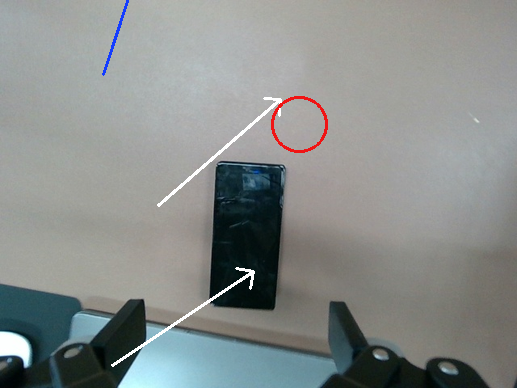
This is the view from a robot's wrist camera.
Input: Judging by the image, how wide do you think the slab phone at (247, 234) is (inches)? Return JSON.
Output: {"value_in": 2.8}
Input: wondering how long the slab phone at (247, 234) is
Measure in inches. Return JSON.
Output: {"value_in": 6.2}
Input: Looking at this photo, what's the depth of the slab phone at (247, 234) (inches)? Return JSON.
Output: {"value_in": 12.9}
